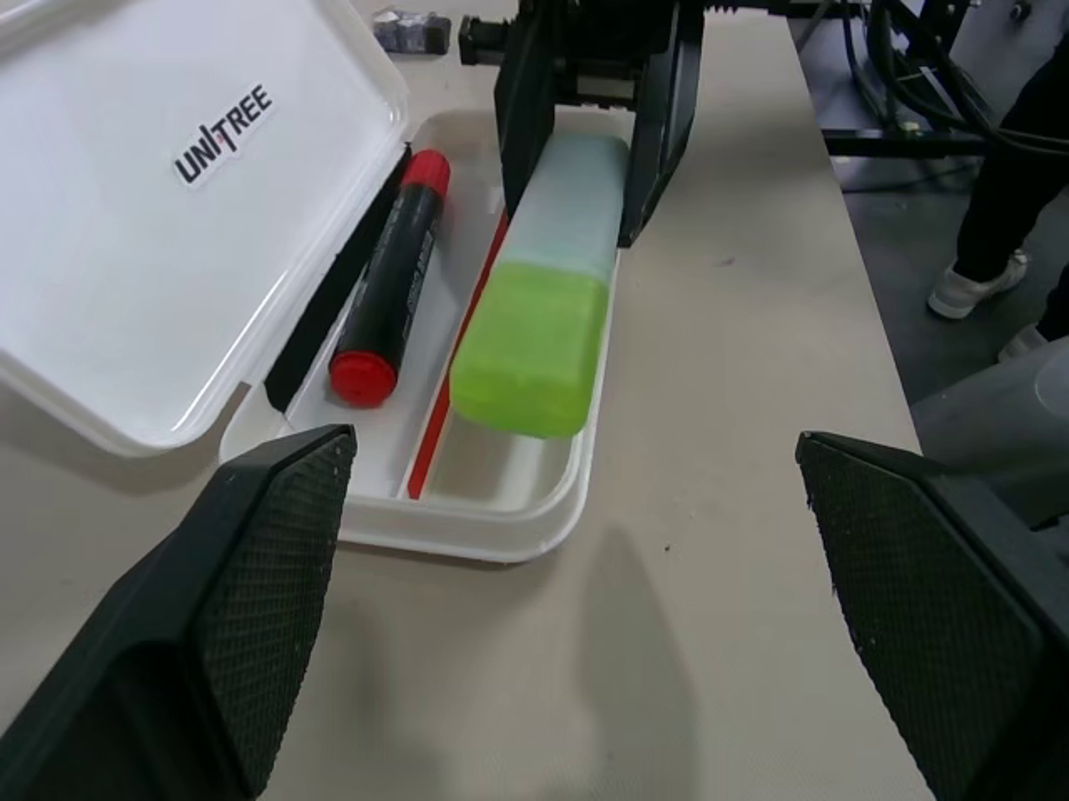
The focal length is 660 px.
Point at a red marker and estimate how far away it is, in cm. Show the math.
Pixel: (386, 274)
Opposite edges: (366, 271), (421, 286)
Size in pixels = sqrt((421 - 366)^2 + (286 - 271)^2) = 57 px
Real size: about 1.7 cm
Depth = focal length * real size / size in pixels = 660 * 1.7 / 57 = 19.7 cm
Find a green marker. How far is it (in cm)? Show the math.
Pixel: (543, 292)
Opposite edges: (491, 268), (610, 295)
Size in pixels = sqrt((610 - 491)^2 + (295 - 268)^2) = 122 px
Real size: about 2.7 cm
Depth = focal length * real size / size in pixels = 660 * 2.7 / 122 = 14.6 cm
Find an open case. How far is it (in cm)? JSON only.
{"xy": [500, 508], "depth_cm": 16.4}
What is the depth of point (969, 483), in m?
0.07
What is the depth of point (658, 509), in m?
0.16
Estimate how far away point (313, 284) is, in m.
0.19
